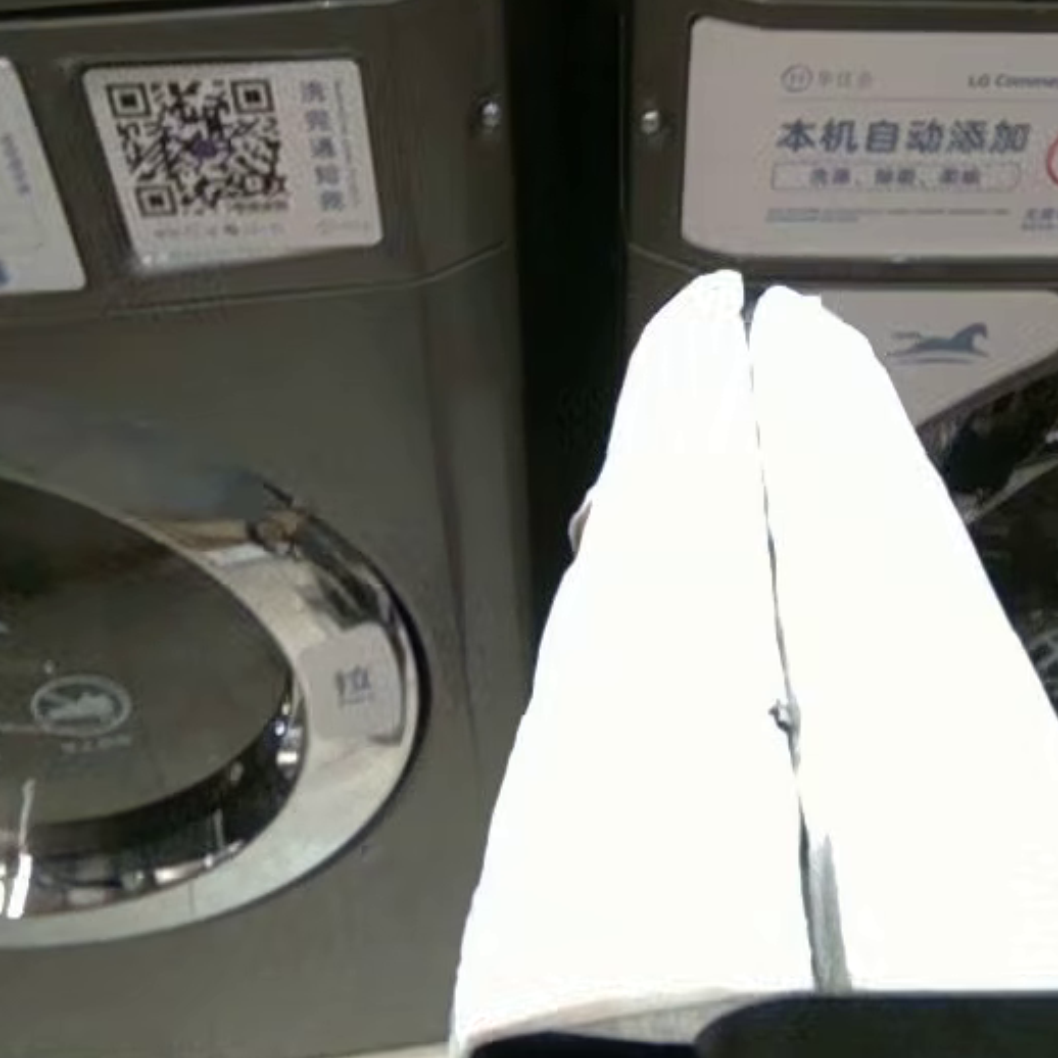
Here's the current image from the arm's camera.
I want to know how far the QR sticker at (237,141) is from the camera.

50.8 cm

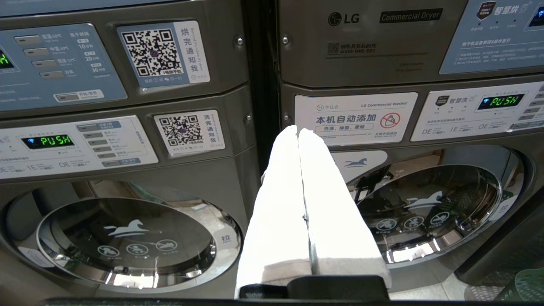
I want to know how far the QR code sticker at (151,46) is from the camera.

35.1 cm

